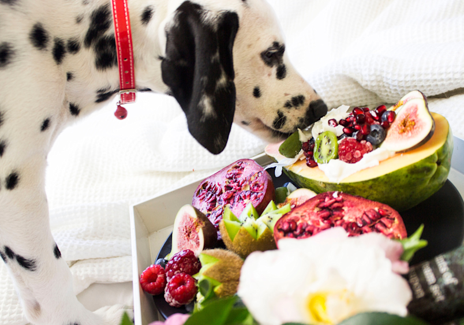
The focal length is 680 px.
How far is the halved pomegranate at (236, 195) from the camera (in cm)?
64.9
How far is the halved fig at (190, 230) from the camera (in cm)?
60.0
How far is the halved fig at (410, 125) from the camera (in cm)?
58.1
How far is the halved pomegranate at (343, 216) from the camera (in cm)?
52.2
